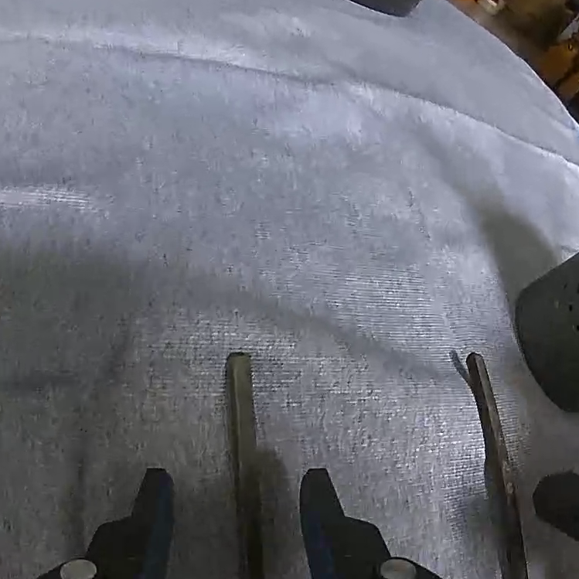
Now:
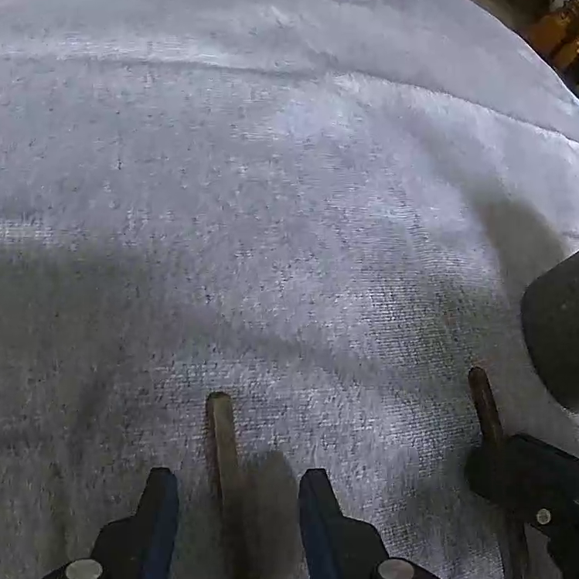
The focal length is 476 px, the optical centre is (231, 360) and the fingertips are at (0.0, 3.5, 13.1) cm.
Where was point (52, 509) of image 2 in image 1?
[72, 453]
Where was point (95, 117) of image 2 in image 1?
[128, 102]
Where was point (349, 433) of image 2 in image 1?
[357, 401]
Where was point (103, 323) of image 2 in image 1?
[133, 283]
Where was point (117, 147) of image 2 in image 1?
[149, 130]
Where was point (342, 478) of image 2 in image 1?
[349, 445]
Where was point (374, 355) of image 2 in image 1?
[380, 336]
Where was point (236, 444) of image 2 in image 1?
[253, 403]
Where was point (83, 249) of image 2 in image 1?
[116, 216]
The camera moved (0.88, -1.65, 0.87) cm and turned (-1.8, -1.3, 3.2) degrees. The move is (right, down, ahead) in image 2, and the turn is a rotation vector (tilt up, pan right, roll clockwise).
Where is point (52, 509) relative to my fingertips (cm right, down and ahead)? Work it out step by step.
Match in image 1: (72, 453)
Lens distortion: too large to triangulate
Estimated depth ~ 11.6 cm
Right of the camera ~ -4.8 cm
Down from the camera ~ 4.0 cm
From the fingertips = (right, down, depth) - fingertips = (-4.8, 4.0, 11.6) - (0.0, 3.5, 13.1) = (-4.8, 0.5, -1.5) cm
Between the fingers? maybe
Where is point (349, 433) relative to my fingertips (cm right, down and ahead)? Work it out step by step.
Match in image 1: (357, 401)
Lens distortion: small
Corrected for the turn = (357, 401) rotated by (1.8, 1.3, -3.2) degrees = (370, 379)
Shift in y = 379 - 433 = -54 px
Pixels from centre = 379 - 360 = 19 px
Depth = (focal length * move down - pixels from centre * move ahead) / shift = (476 * (-1.65) - 19 * 0.87) / (-54) = (-785.4 - 16.53) / (-54) = -801.93 / (-54) = 14.9 cm
Right of the camera = (x - centre x) * depth / focal length = (349 - 231) * 14.9 / 476 = 3.7 cm
Down from the camera = (y - centre y) * depth / focal length = (433 - 360) * 14.9 / 476 = 2.3 cm
From the fingertips = (right, down, depth) - fingertips = (3.7, 2.3, 14.9) - (0.0, 3.5, 13.1) = (3.7, -1.2, 1.8) cm
Between the fingers? no
